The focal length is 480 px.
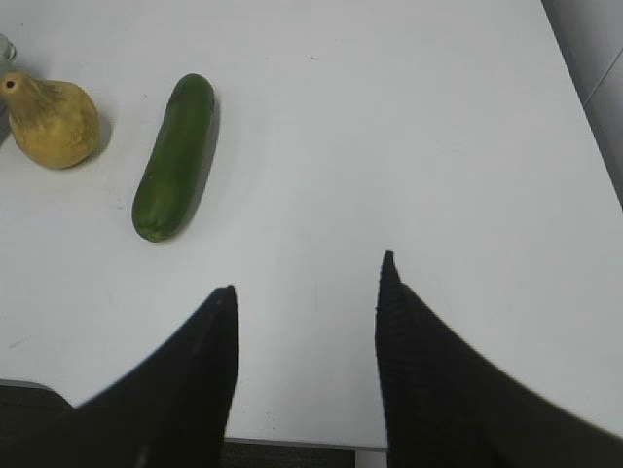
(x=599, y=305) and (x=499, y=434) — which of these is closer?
(x=499, y=434)

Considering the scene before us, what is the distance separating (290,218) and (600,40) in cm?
41.4

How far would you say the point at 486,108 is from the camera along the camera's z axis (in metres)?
0.494

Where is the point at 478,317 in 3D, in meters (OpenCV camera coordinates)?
(0.124, 0.076, 0.362)

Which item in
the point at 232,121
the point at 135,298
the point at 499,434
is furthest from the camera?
the point at 232,121

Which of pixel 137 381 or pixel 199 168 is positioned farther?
pixel 199 168

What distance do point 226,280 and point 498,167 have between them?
0.888ft

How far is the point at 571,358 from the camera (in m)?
0.348

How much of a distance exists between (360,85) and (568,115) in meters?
0.216

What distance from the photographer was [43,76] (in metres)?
0.481

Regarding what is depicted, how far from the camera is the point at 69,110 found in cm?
38.5

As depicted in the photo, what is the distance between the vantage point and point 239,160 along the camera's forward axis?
43.6 cm

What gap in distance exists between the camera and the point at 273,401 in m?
0.320

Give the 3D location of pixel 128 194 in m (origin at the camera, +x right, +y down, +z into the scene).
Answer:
(-0.158, -0.018, 0.407)

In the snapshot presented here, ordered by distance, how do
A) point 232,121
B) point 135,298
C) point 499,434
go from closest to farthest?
point 499,434
point 135,298
point 232,121

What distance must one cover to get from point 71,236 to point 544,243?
38.6 cm

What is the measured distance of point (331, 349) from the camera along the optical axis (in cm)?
34.2

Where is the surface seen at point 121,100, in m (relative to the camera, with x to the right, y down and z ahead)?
(-0.188, -0.112, 0.469)

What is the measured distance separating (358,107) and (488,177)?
0.143m

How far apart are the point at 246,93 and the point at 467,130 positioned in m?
0.224

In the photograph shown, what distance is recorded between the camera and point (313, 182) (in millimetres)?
426

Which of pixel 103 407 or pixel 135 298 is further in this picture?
pixel 135 298

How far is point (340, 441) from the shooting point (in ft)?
1.010
